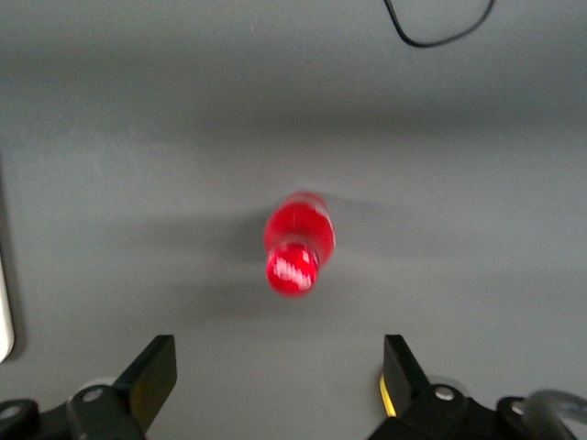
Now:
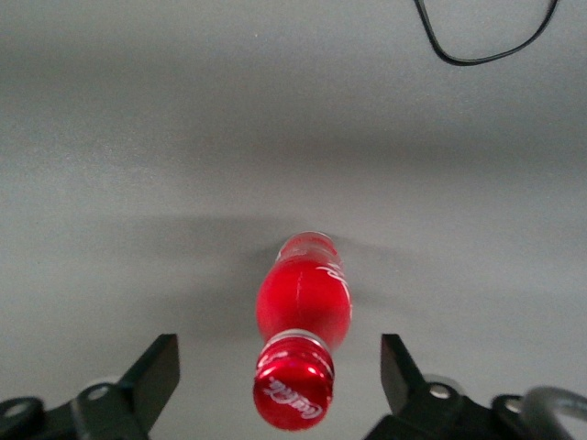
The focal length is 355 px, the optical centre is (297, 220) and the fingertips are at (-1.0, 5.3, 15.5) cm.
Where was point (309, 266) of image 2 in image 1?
[301, 207]
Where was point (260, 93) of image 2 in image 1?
[257, 77]
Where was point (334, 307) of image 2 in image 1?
[320, 231]
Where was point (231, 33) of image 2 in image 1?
[231, 28]
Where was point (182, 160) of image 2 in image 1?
[196, 136]
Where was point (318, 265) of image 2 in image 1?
[309, 207]
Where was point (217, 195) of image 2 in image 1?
[225, 164]
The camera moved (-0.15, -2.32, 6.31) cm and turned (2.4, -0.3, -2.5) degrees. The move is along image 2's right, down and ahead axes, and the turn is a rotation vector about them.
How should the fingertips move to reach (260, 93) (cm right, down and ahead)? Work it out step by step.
Same point in image 1: (257, 77)
Lens distortion: small
Without the rotation = (257, 77) rotated by (-2.4, 0.3, 2.5) degrees = (265, 93)
Shift in x = 265 - 260 = 5 px, too small to triangulate
Depth ≈ 27.8 cm
Right of the camera ≈ -3.0 cm
Down from the camera ≈ -10.1 cm
Offset = (right, down, depth) - fingertips = (-3.0, -10.1, 27.8) - (-1.0, 5.3, 15.5) = (-2.0, -15.4, 12.3) cm
Would the fingertips close on that exact spot? no
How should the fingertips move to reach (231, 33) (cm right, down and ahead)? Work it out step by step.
Same point in image 1: (231, 28)
Lens distortion: small
Without the rotation = (231, 28) rotated by (-2.4, 0.3, 2.5) degrees = (242, 44)
Shift in x = 242 - 231 = 11 px
Pixels from centre = 242 - 297 = -55 px
Depth = (focal length · move right - pixels from centre · move ahead) / shift = (355 · (-0.15) - (-55) · 6.31) / 11 = (-53.25 - (-347.05)) / 11 = 293.8 / 11 = 26.7 cm
Right of the camera ≈ -5.0 cm
Down from the camera ≈ -14.3 cm
Offset = (right, down, depth) - fingertips = (-5.0, -14.3, 26.7) - (-1.0, 5.3, 15.5) = (-4.0, -19.6, 11.2) cm
Would the fingertips close on that exact spot? no
